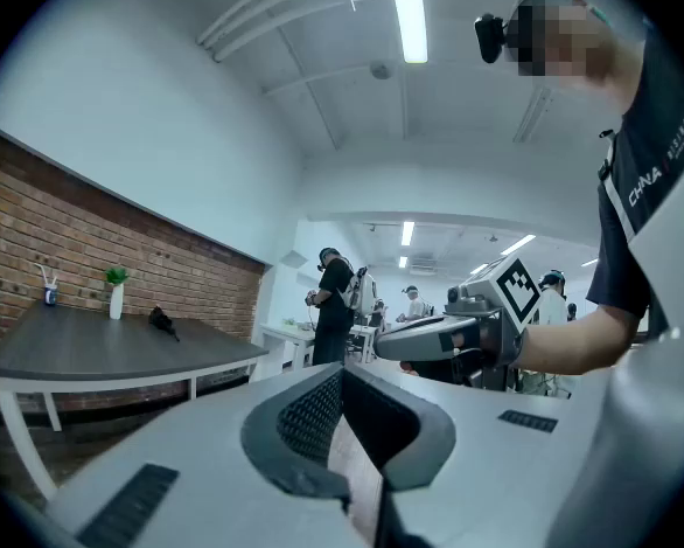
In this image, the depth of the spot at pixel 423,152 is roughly 1.83 meters.
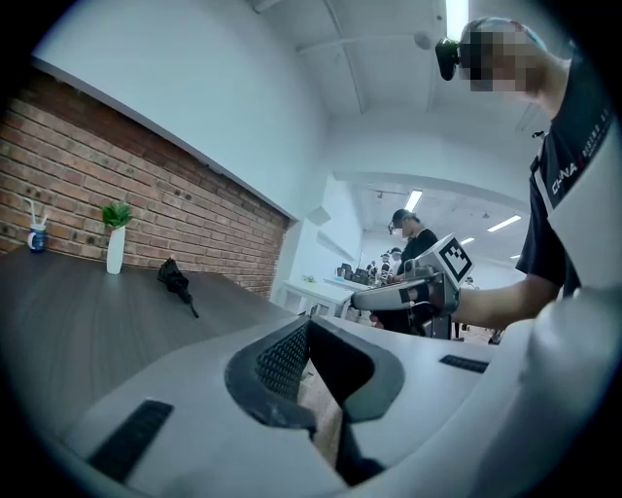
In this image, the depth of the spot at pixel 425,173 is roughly 1.22 meters.
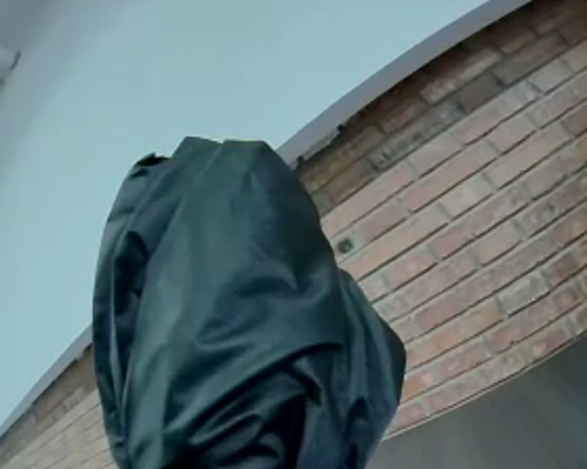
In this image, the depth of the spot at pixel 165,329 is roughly 0.08 meters.
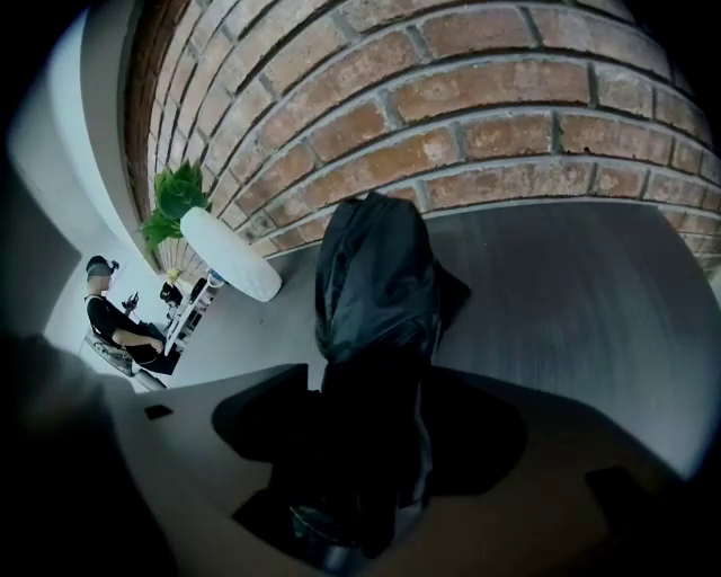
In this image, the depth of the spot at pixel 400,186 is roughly 0.22 meters.
